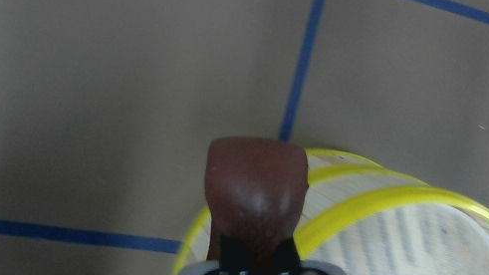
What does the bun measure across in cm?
3.3
